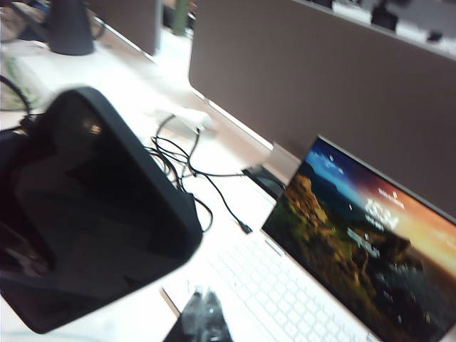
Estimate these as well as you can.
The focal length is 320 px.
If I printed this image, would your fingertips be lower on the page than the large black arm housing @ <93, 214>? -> Yes.
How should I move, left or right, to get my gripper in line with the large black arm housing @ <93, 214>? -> Left.
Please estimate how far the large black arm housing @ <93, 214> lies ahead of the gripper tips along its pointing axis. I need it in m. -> 0.045 m.
